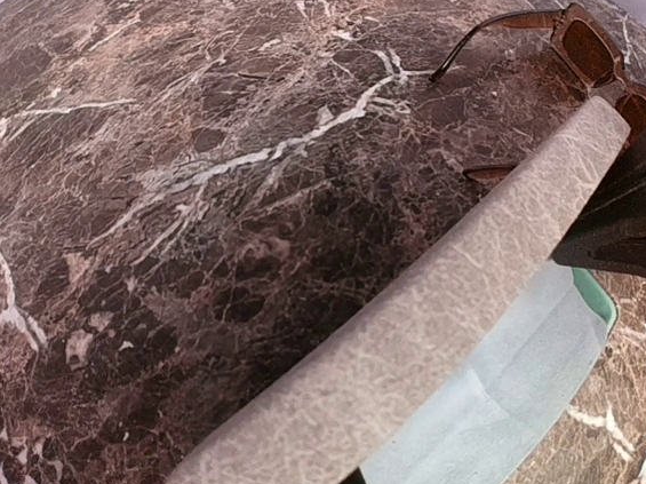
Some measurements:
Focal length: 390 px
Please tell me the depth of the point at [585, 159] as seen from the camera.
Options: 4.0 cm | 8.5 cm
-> 8.5 cm
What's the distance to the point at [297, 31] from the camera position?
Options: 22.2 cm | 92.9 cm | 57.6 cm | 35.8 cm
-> 22.2 cm
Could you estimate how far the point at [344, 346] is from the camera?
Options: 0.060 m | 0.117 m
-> 0.060 m
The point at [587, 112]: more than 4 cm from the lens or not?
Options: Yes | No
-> Yes
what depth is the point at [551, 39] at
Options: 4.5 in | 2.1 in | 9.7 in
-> 9.7 in
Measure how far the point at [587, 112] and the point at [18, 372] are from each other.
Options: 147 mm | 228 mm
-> 228 mm
